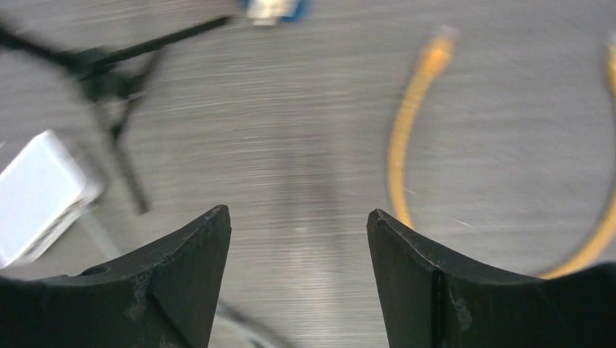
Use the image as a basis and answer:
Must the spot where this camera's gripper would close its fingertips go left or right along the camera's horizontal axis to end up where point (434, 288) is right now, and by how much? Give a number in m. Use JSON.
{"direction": "right", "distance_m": 0.034}

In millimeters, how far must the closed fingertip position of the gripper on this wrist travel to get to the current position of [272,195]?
123

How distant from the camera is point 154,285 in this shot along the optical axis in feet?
0.24

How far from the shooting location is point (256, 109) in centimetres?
27.3

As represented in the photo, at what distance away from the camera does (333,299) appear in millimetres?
263

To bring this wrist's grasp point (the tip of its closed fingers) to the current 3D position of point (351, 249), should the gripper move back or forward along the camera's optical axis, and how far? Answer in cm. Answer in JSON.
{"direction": "forward", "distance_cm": 11.2}

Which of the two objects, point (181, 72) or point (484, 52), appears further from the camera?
point (181, 72)

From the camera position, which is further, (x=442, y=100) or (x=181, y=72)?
(x=181, y=72)

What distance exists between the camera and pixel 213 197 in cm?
27.6

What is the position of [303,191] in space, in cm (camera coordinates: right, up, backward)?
(-0.1, -1.1, -26.7)

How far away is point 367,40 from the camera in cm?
26.3

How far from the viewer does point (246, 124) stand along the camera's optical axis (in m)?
0.27

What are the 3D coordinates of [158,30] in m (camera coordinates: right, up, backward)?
(-0.133, 0.135, -0.284)

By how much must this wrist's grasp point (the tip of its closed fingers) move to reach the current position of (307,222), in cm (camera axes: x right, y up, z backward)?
(0.6, -2.0, -11.7)

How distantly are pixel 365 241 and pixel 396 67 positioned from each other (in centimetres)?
14.7

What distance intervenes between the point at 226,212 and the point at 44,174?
0.721ft

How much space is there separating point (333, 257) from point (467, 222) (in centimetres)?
11.2

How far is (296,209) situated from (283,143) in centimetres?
5.7

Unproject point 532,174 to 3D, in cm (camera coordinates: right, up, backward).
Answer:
(18.1, 0.3, -24.7)

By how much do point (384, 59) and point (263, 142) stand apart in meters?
0.12

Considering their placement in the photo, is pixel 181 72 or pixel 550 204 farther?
pixel 181 72

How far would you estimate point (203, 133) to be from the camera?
0.911 ft

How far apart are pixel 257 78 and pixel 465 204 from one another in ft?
0.67

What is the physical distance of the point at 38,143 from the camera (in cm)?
26.7

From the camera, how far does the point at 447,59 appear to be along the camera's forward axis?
0.839 feet
